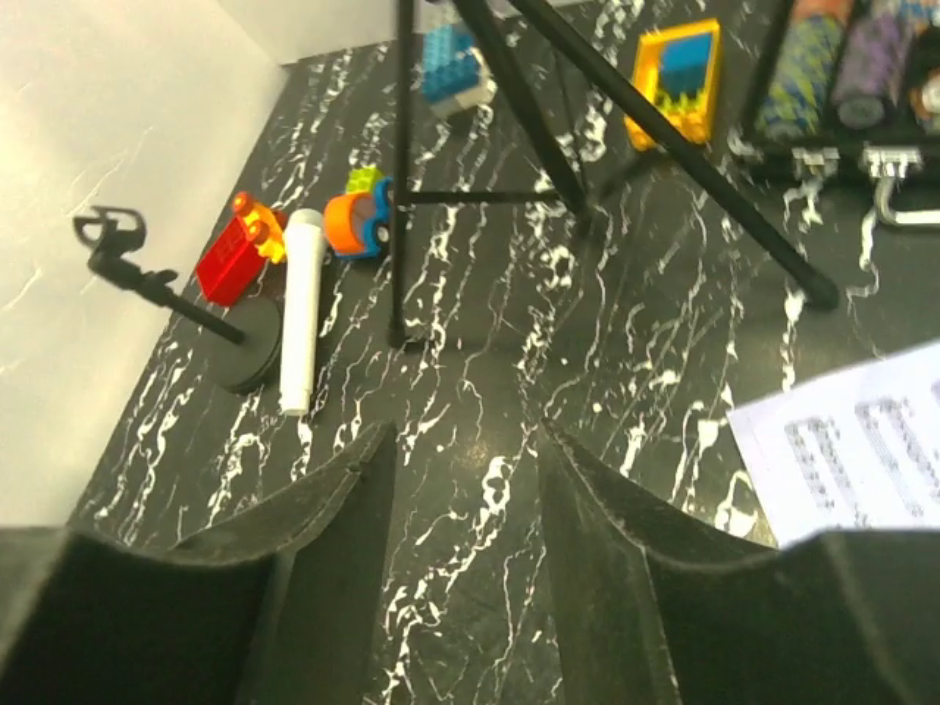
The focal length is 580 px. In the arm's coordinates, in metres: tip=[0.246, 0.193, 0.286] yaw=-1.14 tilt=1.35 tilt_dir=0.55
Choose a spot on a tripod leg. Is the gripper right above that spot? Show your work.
Tripod leg: at (811, 279)
Spot straight below the gripper: (673, 555)
Gap right in the picture ≈ 0.116 m
Gap up in the picture ≈ 0.161 m
Picture right, in the arm's axes = (cos(yaw), sin(yaw)) = (cos(-1.14), sin(-1.14)) = (0.418, -0.909)
Picture up, in the arm's axes = (-sin(yaw), cos(yaw)) = (0.909, 0.418)
Move = gap right × picture right + gap up × picture up = 0.116 × (0.418, -0.909) + 0.161 × (0.909, 0.418) = (0.195, -0.038) m
Target = tip + move = (0.246, 0.193) + (0.195, -0.038) = (0.441, 0.155) m
Distance to move = √(0.195² + (-0.038)²) = 0.199 m
Lined up (within 0.02 m)? 0.199 ≥ 0.02, so no
